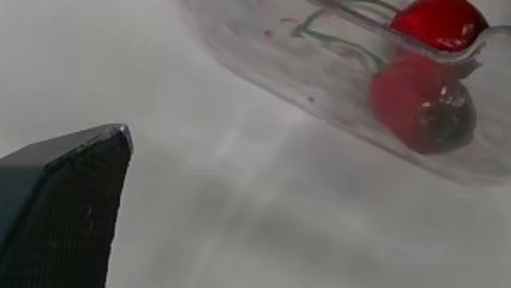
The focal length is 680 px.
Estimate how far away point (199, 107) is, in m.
0.203
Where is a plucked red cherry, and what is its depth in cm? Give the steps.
Pixel: (419, 100)
Opposite edges: (386, 68), (463, 145)
Apparent span = √((463 - 386)² + (145 - 68)²) = 109 px
Physical span ≈ 3.3 cm
Depth = focal length × physical span / apparent span = 680 × 3.3 / 109 = 20.6 cm
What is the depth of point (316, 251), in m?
0.182
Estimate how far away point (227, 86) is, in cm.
20.7
